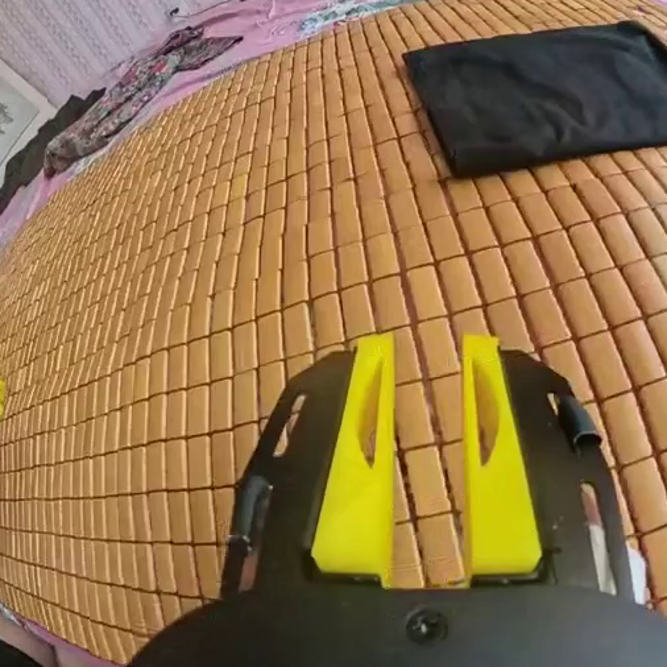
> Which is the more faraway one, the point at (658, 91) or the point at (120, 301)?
the point at (120, 301)
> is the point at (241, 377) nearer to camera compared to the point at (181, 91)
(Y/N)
Y
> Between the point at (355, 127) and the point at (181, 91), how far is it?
497 mm
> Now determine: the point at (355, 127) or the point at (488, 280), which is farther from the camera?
the point at (355, 127)
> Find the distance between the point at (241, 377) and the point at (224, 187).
219 mm
